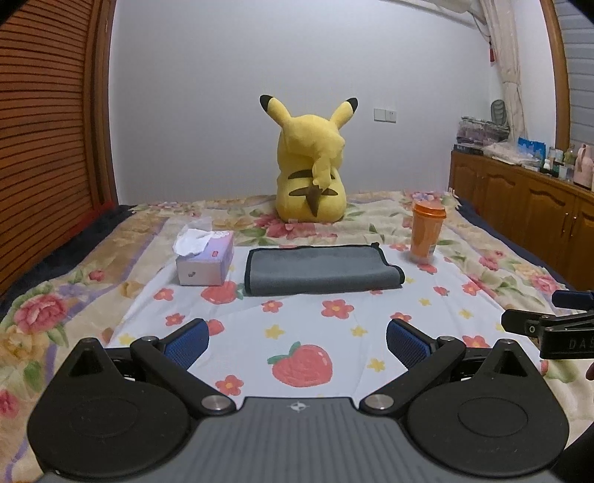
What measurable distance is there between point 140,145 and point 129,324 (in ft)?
5.467

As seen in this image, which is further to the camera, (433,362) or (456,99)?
(456,99)

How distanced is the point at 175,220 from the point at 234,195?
0.971 m

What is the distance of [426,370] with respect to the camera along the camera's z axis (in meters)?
0.072

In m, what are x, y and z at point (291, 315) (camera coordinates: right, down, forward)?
(-0.014, 0.090, 0.417)

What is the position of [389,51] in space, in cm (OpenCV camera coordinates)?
(60.2, -139.4, 142.0)

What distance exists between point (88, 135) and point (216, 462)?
1.035 meters

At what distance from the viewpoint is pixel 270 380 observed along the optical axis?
30.1cm

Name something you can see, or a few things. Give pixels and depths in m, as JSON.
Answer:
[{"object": "white strawberry-and-flower print cloth", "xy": [307, 334], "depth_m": 0.378}, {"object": "bed", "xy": [67, 297], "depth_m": 0.382}]

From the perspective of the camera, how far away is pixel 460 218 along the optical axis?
0.950 meters

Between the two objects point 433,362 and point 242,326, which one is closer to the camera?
point 433,362

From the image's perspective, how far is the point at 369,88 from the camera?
1.542 m

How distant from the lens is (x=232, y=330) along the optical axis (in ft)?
1.243

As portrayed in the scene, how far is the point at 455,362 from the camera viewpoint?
3.07 inches

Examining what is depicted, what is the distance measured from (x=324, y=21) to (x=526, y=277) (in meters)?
1.816

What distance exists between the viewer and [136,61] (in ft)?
4.139

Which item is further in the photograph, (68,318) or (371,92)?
(371,92)

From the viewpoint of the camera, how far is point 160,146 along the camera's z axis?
1.562 metres
